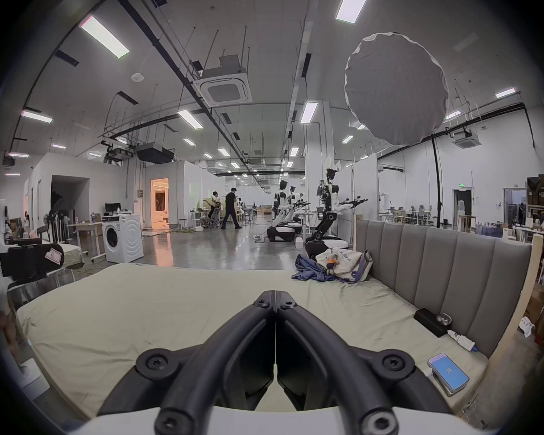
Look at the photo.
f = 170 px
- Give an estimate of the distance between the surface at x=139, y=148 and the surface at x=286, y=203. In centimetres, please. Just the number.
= 618.5
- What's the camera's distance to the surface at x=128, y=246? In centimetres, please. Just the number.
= 228.4
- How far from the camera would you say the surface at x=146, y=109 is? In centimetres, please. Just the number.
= 429.6
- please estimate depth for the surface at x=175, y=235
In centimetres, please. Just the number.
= 526.3
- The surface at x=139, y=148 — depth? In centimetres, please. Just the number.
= 516.0
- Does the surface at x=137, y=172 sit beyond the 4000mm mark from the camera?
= Yes.
